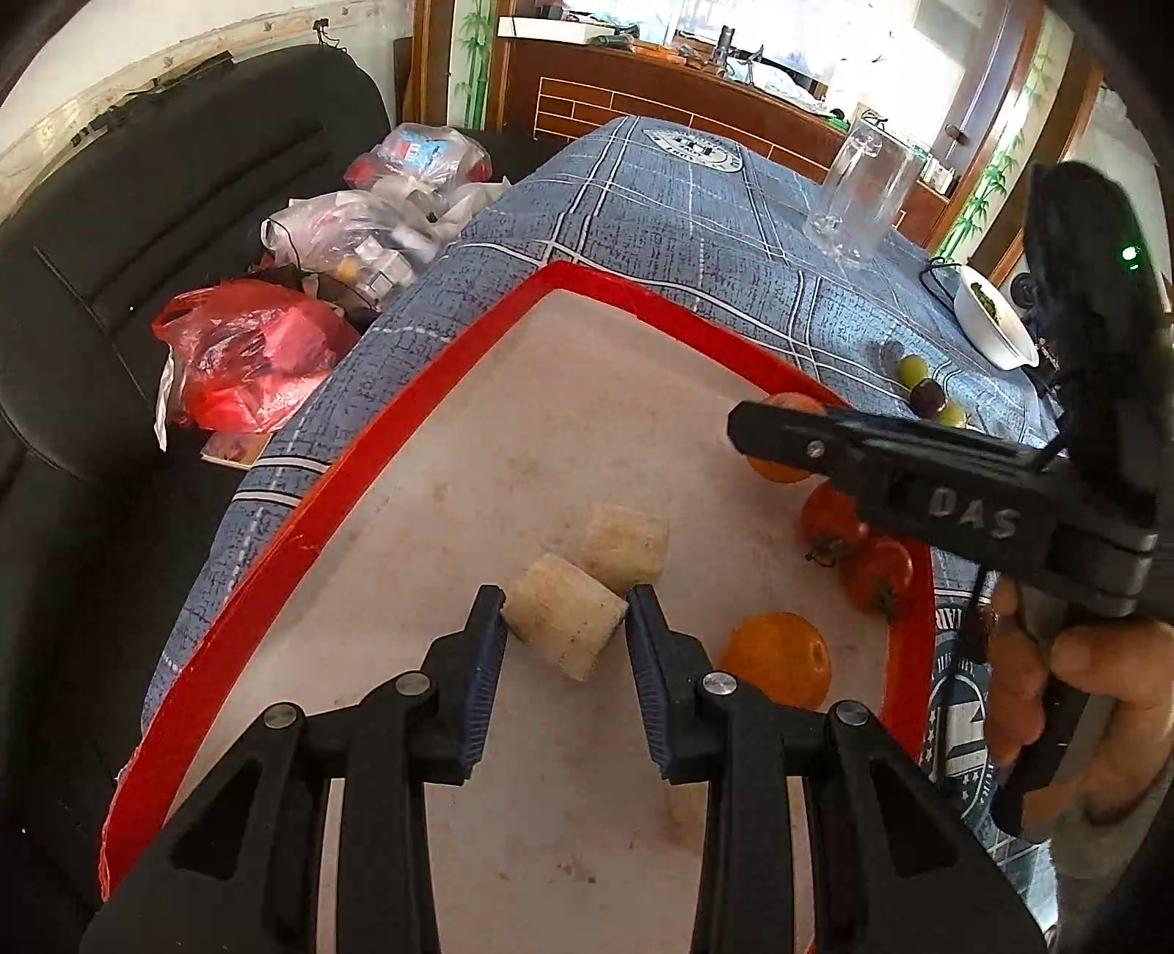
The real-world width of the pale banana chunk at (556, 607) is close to 2.7 cm.
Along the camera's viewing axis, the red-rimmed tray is 19.5 cm out.
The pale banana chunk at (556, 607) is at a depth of 10.7 cm.
